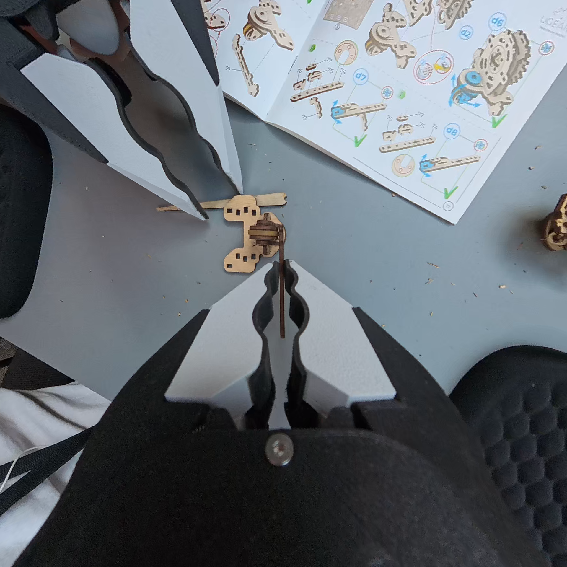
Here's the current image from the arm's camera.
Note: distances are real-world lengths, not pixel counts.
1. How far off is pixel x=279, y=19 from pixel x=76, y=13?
119 mm
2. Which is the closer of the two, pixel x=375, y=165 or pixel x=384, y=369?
Pixel x=384, y=369
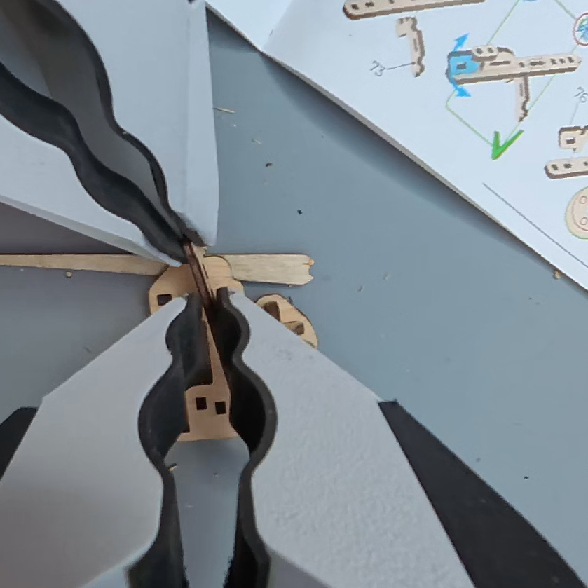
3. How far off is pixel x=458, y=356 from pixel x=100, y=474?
132 mm
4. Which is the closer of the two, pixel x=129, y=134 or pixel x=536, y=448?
Pixel x=129, y=134
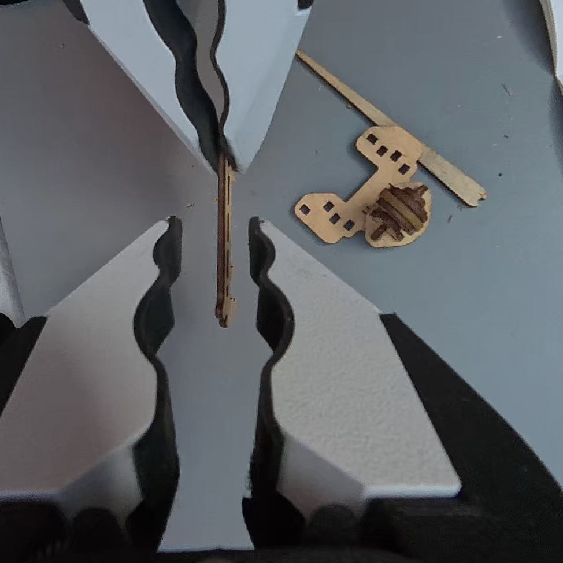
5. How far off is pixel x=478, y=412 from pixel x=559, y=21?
185 mm
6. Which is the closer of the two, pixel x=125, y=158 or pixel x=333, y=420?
Pixel x=333, y=420
